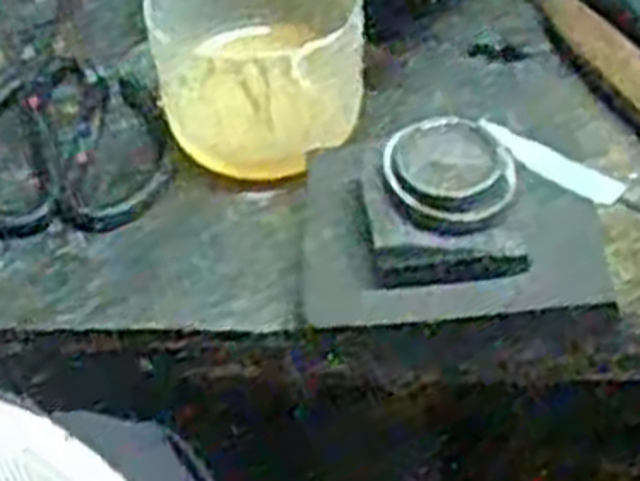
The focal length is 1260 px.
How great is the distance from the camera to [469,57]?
615mm

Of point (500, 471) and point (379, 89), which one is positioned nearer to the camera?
point (500, 471)

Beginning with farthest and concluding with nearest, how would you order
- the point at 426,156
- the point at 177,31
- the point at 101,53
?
the point at 101,53
the point at 177,31
the point at 426,156

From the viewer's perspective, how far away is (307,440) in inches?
20.62

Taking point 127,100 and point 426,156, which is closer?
point 426,156

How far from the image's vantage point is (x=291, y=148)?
1.793ft

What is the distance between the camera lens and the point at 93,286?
1.752 feet

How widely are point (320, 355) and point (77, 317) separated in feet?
0.34

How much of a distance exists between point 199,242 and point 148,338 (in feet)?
0.16

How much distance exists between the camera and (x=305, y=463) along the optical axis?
524 millimetres

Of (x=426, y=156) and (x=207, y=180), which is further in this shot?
(x=207, y=180)

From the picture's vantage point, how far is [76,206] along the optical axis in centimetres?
55.8

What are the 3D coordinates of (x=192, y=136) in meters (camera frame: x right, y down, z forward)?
(-0.057, -0.046, 0.555)

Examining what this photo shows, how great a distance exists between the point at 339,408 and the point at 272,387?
29 mm

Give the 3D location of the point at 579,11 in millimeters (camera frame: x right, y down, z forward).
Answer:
(122, -108, 599)

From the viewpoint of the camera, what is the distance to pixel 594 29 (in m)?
0.59

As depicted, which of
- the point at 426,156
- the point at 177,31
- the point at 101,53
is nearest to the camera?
the point at 426,156

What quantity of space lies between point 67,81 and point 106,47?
0.03 meters

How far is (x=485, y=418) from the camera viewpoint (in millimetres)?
537

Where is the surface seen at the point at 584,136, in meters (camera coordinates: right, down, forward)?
(0.120, -0.048, 0.578)

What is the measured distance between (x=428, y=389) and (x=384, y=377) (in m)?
0.02

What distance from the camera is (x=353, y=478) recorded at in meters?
0.53

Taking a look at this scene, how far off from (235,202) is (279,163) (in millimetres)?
26
